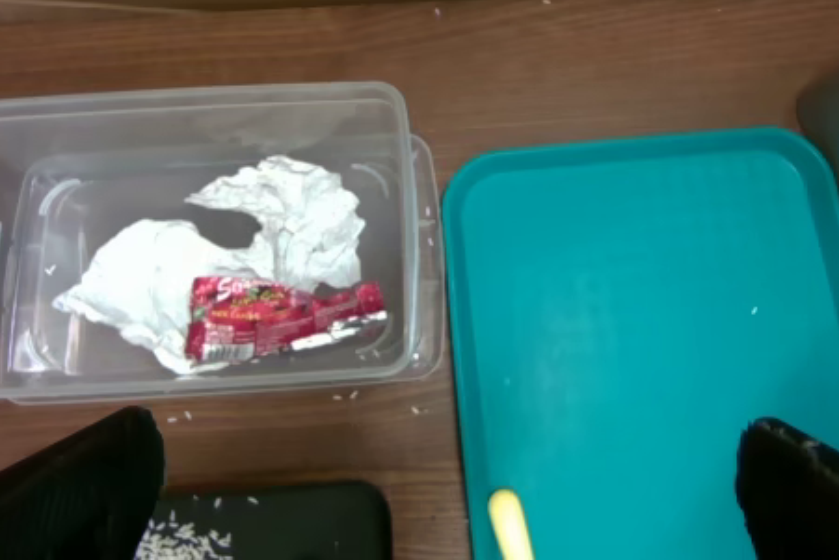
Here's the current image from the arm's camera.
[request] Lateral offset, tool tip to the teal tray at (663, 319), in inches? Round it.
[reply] Right: 6 inches
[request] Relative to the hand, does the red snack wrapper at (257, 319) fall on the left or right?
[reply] Left
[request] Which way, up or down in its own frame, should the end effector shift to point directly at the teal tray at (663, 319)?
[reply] Down
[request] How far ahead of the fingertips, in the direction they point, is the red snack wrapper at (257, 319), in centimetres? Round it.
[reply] 27 centimetres
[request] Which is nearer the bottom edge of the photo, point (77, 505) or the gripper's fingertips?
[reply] Point (77, 505)
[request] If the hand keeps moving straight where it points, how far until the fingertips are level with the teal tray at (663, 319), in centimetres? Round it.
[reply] 30 centimetres
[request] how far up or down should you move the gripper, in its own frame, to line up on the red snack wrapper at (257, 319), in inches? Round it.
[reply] Down: 7 inches
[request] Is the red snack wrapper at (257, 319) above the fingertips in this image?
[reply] Yes
